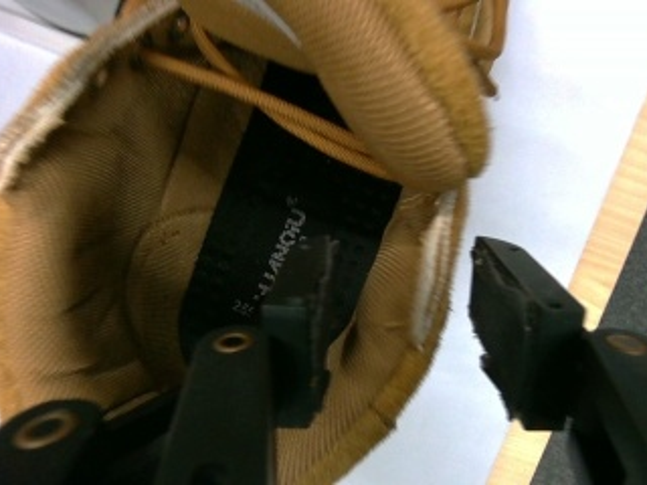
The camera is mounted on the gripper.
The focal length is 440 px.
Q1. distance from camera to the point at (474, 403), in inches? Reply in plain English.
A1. The distance between the lens and the point at (474, 403) is 9.2 in.

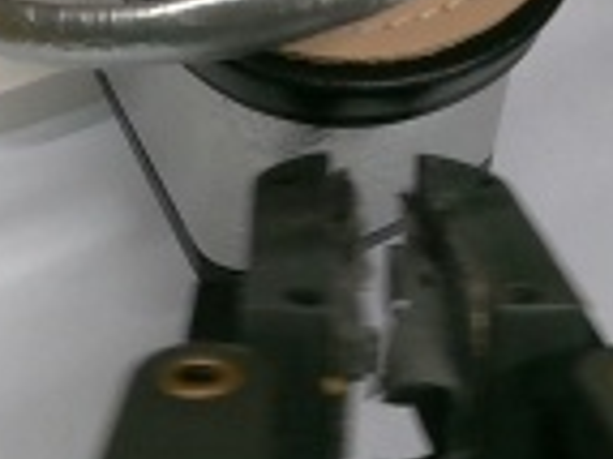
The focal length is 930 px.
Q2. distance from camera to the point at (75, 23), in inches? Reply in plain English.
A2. The distance between the lens and the point at (75, 23) is 3.7 in.

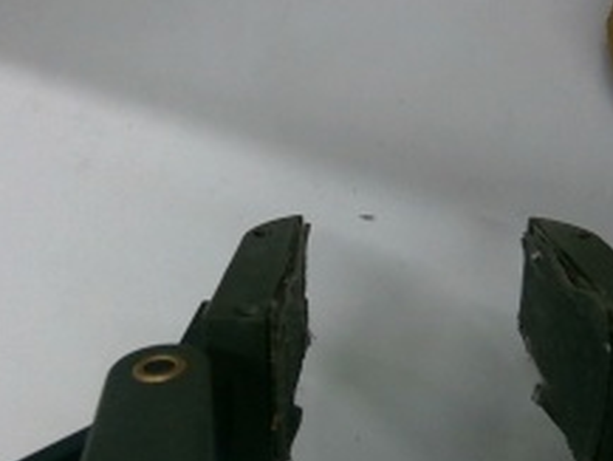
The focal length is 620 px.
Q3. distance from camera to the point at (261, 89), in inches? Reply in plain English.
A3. The distance between the lens and the point at (261, 89) is 5.8 in.

